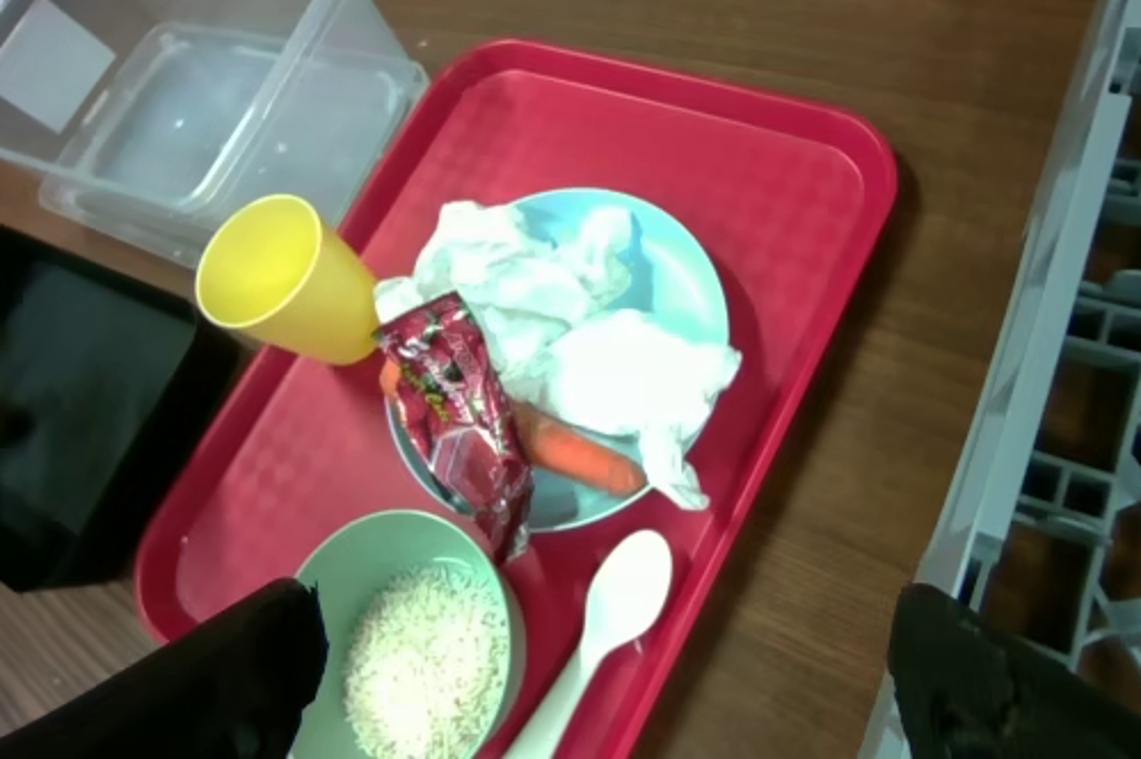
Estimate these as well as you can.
Would the cup be in the half of this photo touching the neighbouring image if the neighbour went on the right?
Answer: no
Is it accurate to tell a viewer of this photo that the red shiny wrapper sits on the left side of the cup?
Answer: no
A person stands in front of the camera, facing it. Which of their hands, left or right, is farther from the red tray seen at (769, 168)?
Answer: right
